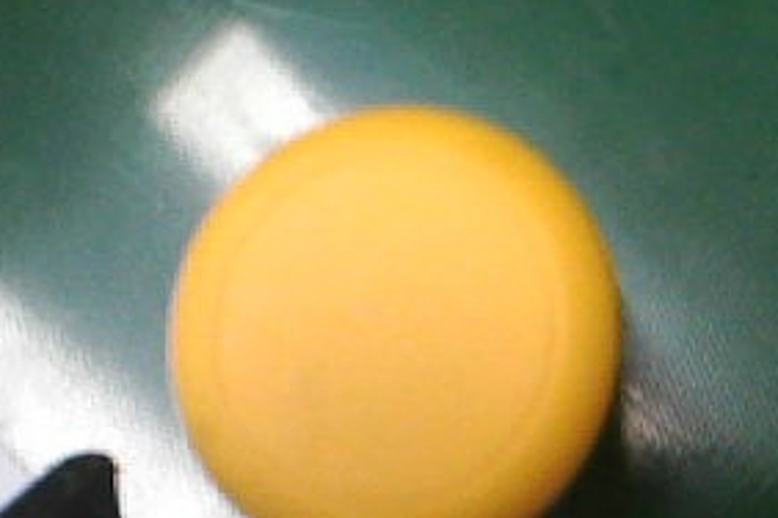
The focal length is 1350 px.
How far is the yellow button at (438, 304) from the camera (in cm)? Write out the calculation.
True span: about 3.9 cm
Opposite edges: (232, 494), (567, 186)
Span in the image = sqrt((567 - 232)^2 + (494 - 186)^2) = 455 px
Depth = focal length * true span / span in the image = 1350 * 3.9 / 455 = 11.6 cm
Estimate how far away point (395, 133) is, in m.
0.12
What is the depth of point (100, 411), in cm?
18.6
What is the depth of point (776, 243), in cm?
18.4
